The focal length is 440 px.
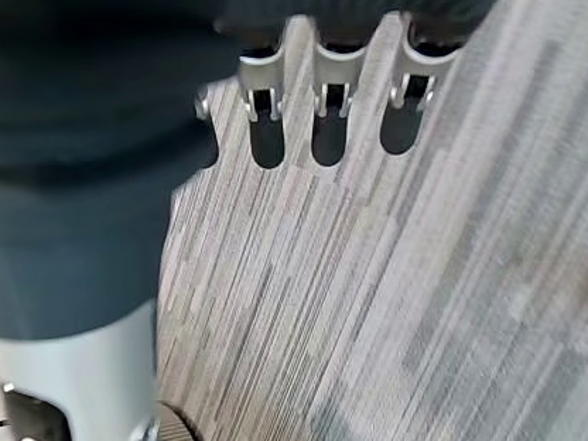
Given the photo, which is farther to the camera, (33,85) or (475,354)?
(475,354)

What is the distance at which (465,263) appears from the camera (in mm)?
672

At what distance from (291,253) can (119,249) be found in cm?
84.9

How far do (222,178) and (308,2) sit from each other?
105.0cm

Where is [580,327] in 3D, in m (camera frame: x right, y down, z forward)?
(0.339, 0.129, 0.570)

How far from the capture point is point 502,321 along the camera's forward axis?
629mm

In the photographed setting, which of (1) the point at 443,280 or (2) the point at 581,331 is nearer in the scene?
(2) the point at 581,331

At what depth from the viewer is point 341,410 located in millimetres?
781

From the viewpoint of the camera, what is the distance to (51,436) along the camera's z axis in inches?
2.65

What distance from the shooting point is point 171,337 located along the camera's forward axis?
3.876 feet

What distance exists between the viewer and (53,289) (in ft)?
0.189

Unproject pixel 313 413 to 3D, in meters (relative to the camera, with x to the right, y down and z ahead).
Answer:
(0.036, 0.361, 0.820)

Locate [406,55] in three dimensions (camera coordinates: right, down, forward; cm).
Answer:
(3.0, -4.4, 12.9)

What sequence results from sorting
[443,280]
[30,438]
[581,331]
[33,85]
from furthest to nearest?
[443,280]
[581,331]
[30,438]
[33,85]

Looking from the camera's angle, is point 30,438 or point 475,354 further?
point 475,354

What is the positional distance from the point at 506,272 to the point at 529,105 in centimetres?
22.4

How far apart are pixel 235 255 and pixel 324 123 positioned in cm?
89.3

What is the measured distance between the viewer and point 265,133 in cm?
16.9

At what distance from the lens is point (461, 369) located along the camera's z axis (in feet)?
2.150

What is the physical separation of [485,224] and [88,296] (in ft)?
2.201

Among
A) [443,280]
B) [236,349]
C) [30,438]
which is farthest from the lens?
[236,349]

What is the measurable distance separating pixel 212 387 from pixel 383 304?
51.3 centimetres

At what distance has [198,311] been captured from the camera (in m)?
1.107
